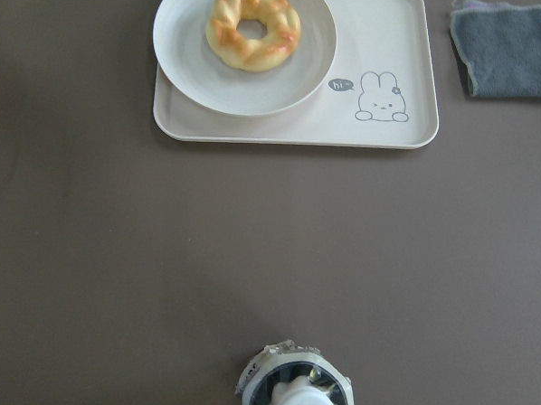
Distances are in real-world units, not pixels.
Input: Measure the straight-line distance from the point at (x=490, y=313) to the point at (x=163, y=86).
Output: Somewhere around 409 mm.
Input: Measure the straight-line distance from the point at (x=232, y=41) to the point at (x=490, y=216).
Output: Somewhere around 329 mm.
Input: Measure the straight-line distance from the point at (x=197, y=334) to the point at (x=130, y=240).
Output: Somewhere around 112 mm.
Input: From where this photo was taken, how far away is the point at (x=490, y=216)?
Output: The camera is 436 mm from the point at (x=490, y=216).
Input: What depth would a depth sensor at the camera report for the point at (x=197, y=334)?
Output: Its depth is about 388 mm.
Input: Can you tell how far the point at (x=163, y=86) is from the camera?
Output: It's roughly 460 mm from the lens.
